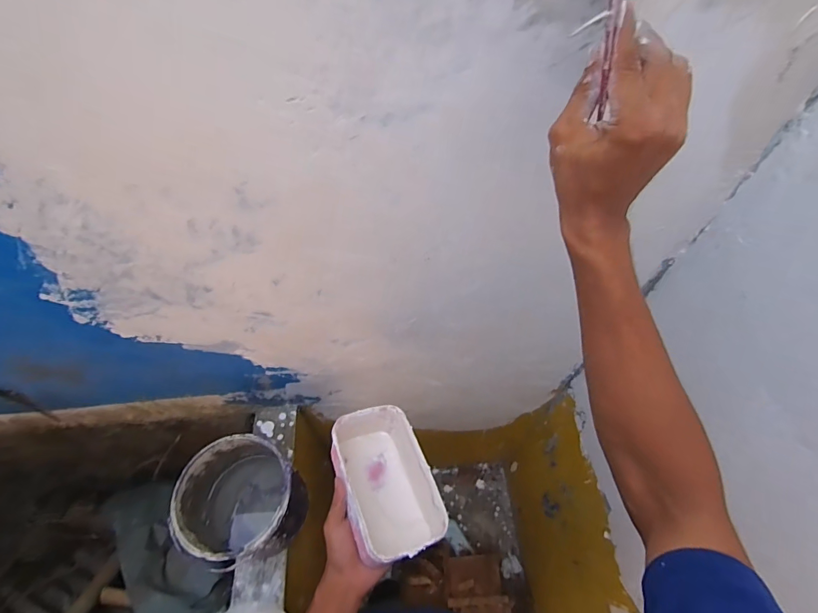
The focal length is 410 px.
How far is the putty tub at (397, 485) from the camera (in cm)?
55.7
